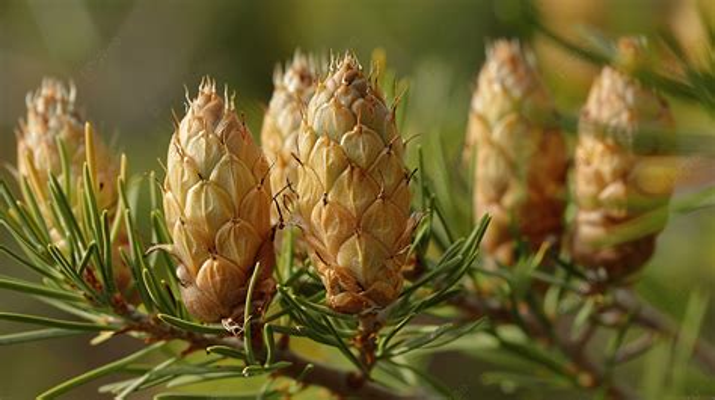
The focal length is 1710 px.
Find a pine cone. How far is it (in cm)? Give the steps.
Pixel: (353, 190)
Opposite edges: (344, 58), (365, 308)
Apparent size = sqrt((365 - 344)**2 + (308 - 58)**2) = 251 px
Real size ~ 4.4 cm
Depth = focal length * real size / apparent size = 1710 * 4.4 / 251 = 30.0 cm
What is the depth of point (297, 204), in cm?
30.5
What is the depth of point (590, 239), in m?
0.358
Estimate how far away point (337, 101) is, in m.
0.297
